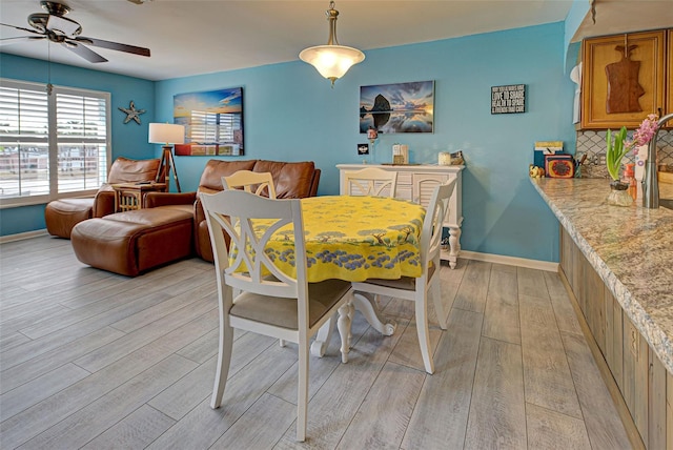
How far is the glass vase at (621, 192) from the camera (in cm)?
167.7
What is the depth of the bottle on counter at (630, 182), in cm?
191.5
